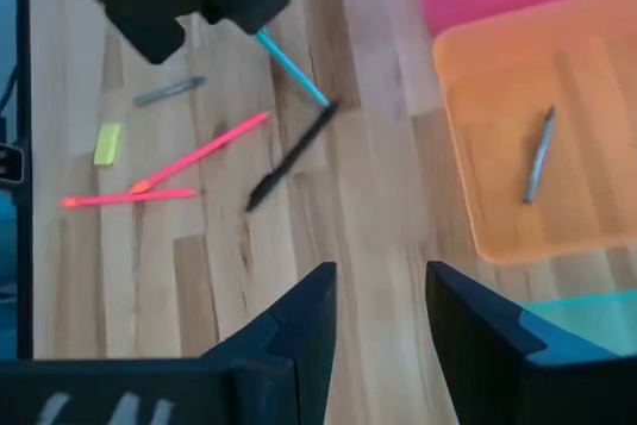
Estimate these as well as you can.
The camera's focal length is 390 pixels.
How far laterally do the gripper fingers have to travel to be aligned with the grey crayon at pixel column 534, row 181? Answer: My estimate is 0.147 meters to the right.
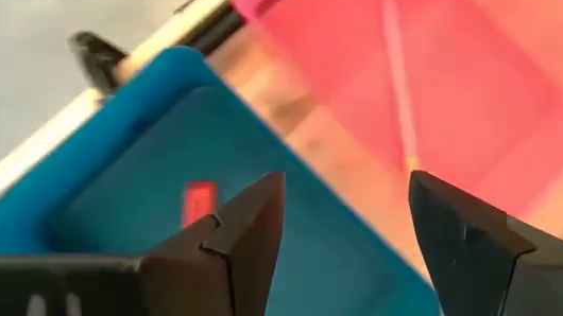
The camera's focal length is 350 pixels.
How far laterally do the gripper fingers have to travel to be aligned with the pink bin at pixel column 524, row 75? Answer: My estimate is 0.171 meters to the right.
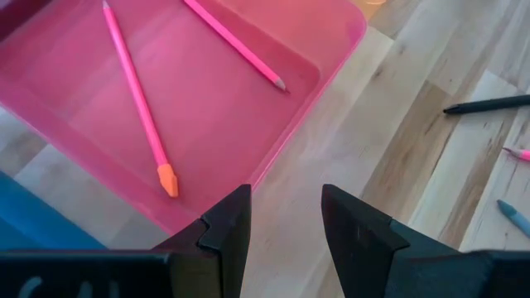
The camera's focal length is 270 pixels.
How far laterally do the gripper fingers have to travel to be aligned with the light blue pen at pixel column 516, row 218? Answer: My estimate is 0.196 meters to the right.
